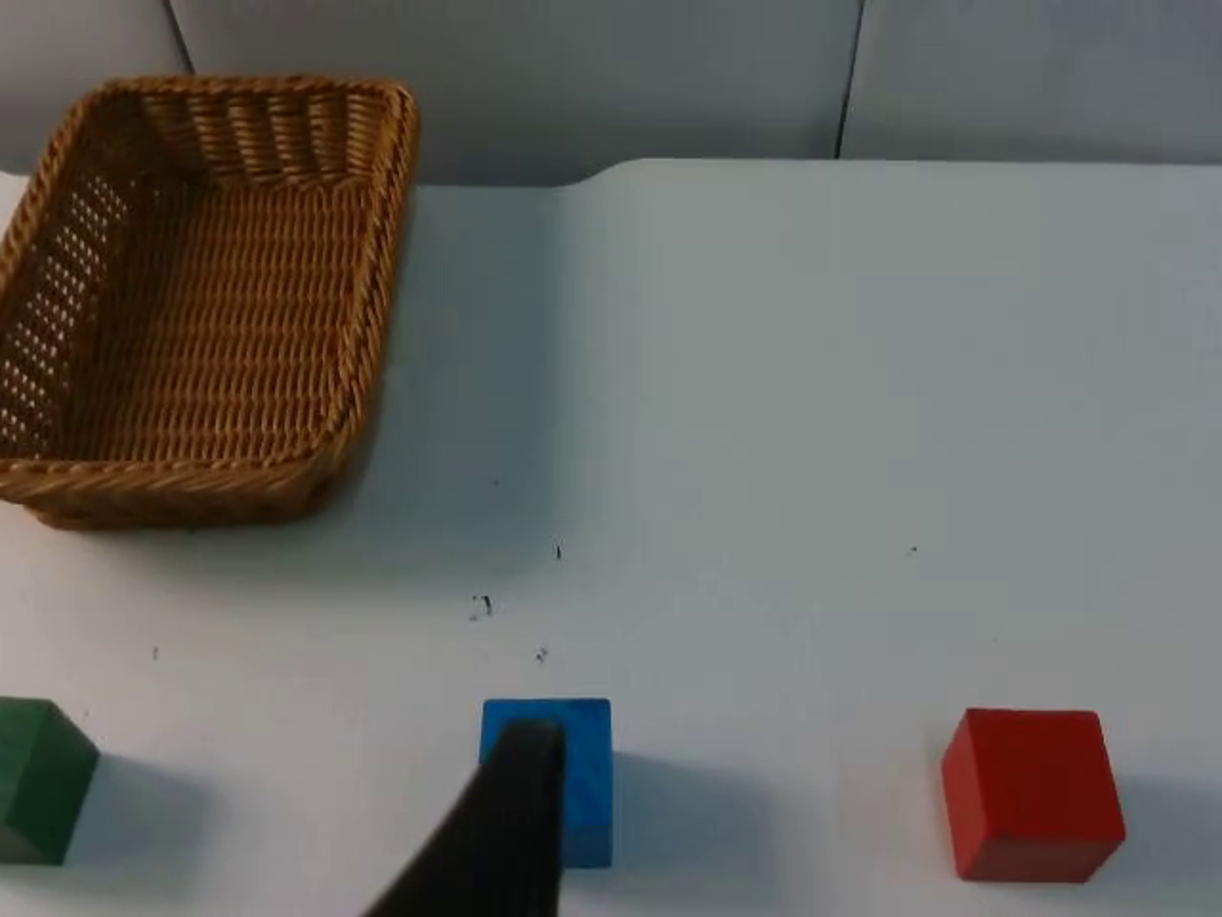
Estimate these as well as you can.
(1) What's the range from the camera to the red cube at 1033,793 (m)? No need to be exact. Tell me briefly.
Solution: About 0.42 m from the camera.
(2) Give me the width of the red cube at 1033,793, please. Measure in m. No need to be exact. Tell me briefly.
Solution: 0.06 m or so.
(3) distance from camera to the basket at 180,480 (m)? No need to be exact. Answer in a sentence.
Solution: It's roughly 0.49 m from the lens.
